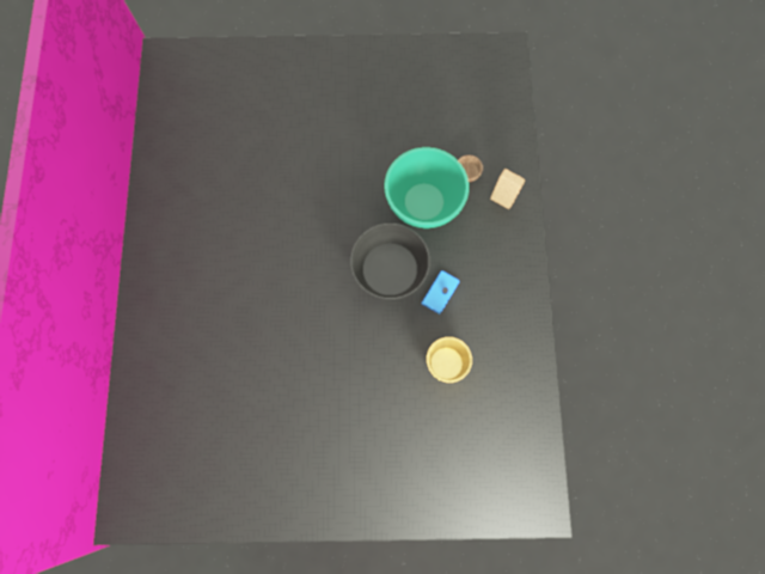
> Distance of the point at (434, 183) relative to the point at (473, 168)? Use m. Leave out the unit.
0.088
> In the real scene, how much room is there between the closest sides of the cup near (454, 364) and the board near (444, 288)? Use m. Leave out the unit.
0.062
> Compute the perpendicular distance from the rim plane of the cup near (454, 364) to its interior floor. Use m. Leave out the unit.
0.052
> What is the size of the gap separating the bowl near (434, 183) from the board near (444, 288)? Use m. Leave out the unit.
0.086
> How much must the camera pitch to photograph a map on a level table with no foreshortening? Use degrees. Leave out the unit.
15
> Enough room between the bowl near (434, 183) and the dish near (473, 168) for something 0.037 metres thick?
no
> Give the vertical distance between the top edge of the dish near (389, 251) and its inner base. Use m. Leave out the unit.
0.055
